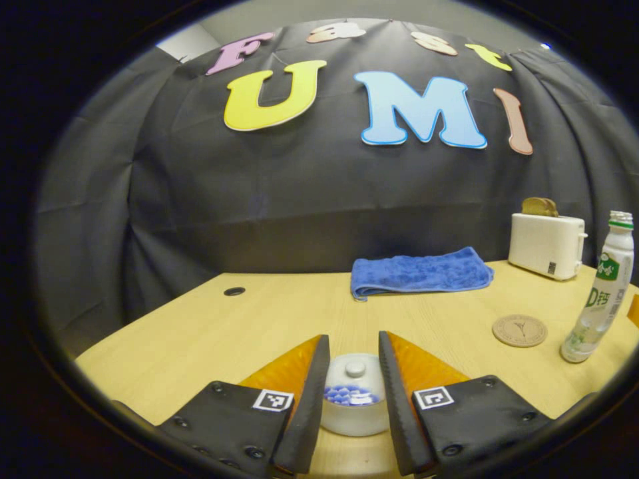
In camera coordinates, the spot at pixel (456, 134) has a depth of 44.4 cm.
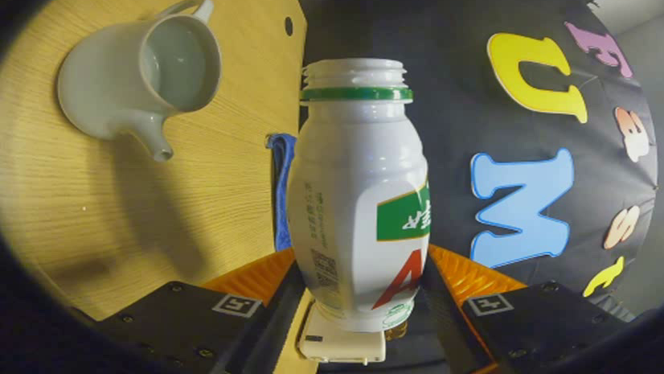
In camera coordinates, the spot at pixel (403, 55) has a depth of 55.0 cm.
